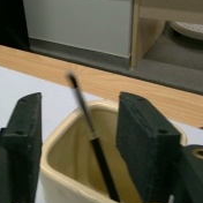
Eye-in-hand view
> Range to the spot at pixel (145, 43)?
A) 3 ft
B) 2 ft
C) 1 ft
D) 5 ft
D
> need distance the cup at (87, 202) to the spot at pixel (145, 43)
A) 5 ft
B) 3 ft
A
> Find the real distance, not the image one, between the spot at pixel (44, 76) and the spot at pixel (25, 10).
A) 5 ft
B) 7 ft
A
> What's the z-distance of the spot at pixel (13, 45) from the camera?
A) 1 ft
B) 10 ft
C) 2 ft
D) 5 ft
D
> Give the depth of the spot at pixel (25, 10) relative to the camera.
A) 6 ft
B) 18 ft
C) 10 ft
A
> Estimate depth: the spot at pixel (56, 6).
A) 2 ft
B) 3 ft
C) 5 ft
C
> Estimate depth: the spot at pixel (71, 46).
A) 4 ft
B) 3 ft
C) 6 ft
C
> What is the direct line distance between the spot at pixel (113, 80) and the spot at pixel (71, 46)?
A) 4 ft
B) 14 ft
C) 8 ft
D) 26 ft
A
